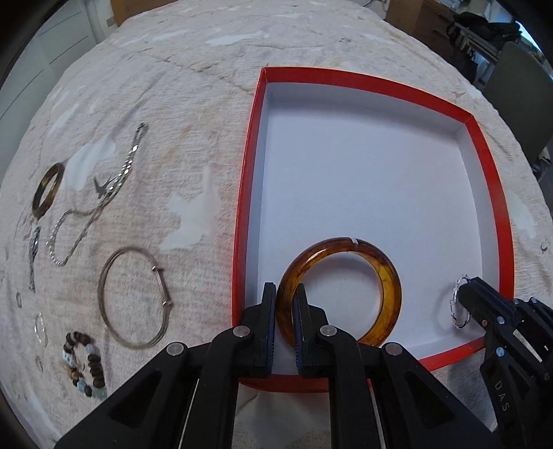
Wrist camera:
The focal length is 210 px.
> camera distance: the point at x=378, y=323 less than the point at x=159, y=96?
yes
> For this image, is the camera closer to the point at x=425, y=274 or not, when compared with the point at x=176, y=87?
yes
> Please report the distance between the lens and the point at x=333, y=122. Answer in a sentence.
The point at x=333, y=122 sits 15.4 cm from the camera.
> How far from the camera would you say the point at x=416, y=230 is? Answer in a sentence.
The point at x=416, y=230 is at a depth of 13.0 cm.
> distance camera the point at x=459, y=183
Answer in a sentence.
The point at x=459, y=183 lies at roughly 14.3 cm from the camera.
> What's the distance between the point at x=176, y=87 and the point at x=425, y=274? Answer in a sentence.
The distance separating the point at x=176, y=87 and the point at x=425, y=274 is roughly 30.5 cm.
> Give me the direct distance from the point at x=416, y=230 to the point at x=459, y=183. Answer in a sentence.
Measured in 3D, the distance from the point at x=416, y=230 to the point at x=459, y=183 is 8.5 cm.
